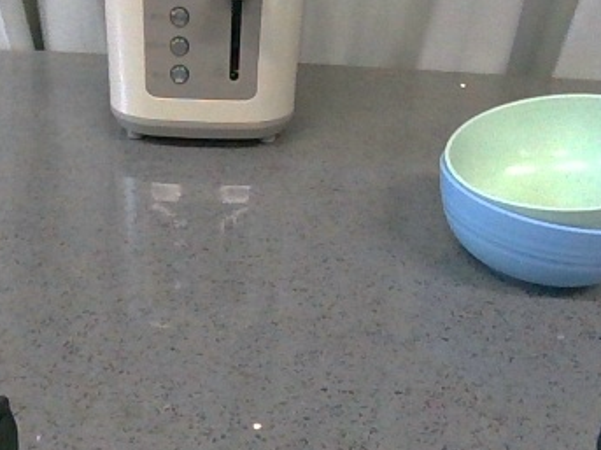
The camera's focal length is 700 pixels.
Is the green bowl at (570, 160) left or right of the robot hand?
right
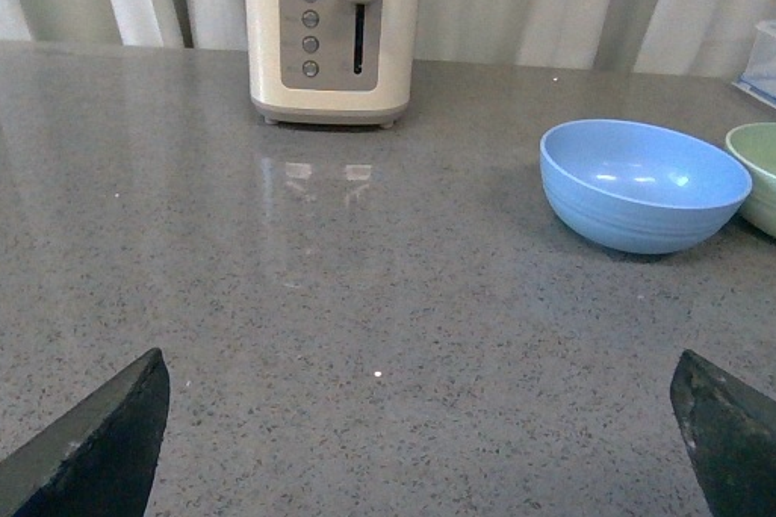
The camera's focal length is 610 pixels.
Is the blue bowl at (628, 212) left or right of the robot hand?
right
